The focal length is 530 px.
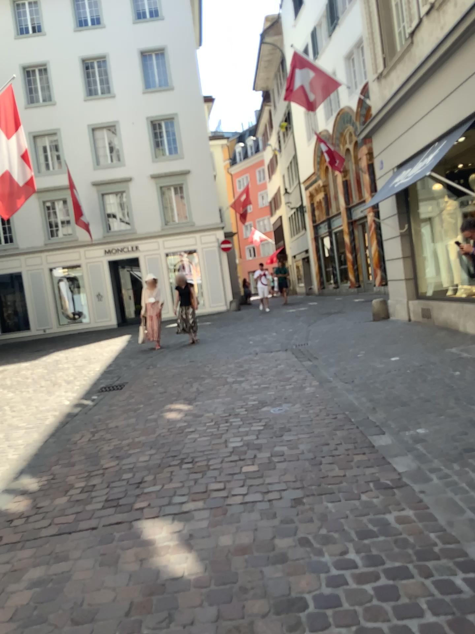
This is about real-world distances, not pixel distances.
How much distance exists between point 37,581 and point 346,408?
9.97ft

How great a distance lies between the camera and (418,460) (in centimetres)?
335

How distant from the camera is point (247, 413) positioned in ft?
16.0

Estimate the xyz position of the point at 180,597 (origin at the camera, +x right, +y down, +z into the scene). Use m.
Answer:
(-0.24, 1.14, 2.14)

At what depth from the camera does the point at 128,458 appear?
4035 mm

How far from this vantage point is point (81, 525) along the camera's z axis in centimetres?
298

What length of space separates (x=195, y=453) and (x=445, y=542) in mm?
1995

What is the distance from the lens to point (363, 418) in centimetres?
440

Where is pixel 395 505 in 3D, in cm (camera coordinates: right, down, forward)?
(83, 100, 277)

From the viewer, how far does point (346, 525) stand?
8.52 feet

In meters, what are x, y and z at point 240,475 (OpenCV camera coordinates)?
(0.01, 1.03, 3.38)

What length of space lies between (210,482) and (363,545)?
1.18 meters

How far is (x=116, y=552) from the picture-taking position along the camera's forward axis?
2582 mm

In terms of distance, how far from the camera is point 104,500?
3293 millimetres

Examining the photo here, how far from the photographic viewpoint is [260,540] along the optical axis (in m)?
2.53
